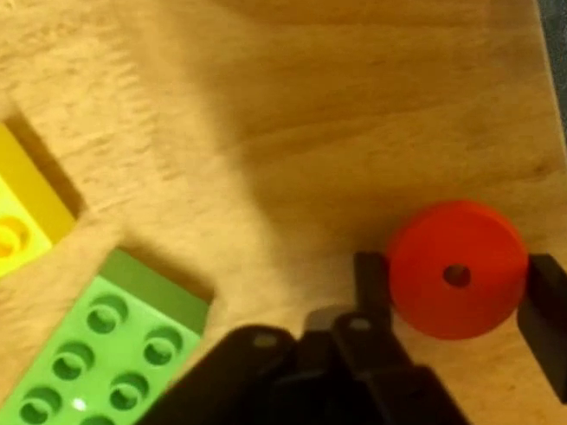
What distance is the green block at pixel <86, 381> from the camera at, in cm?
16.9 cm
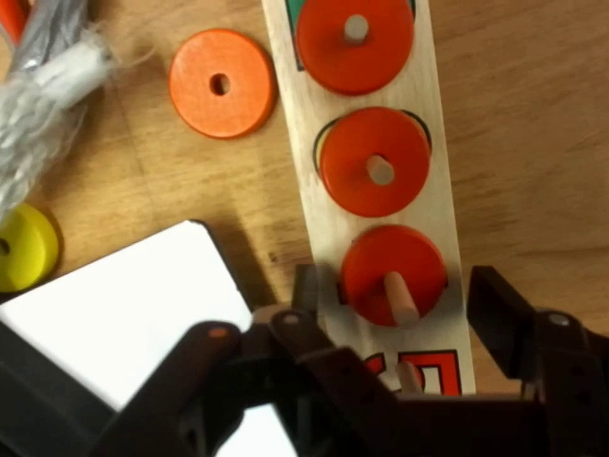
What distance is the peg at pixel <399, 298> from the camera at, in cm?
14.2 cm
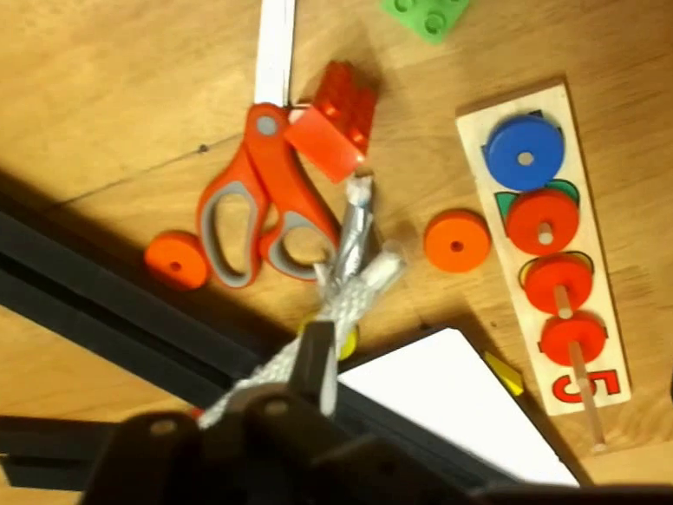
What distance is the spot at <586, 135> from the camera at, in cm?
31.4 cm
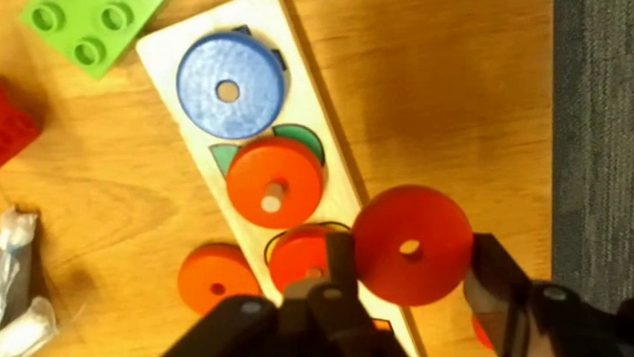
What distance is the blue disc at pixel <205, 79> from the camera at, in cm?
18.1 cm
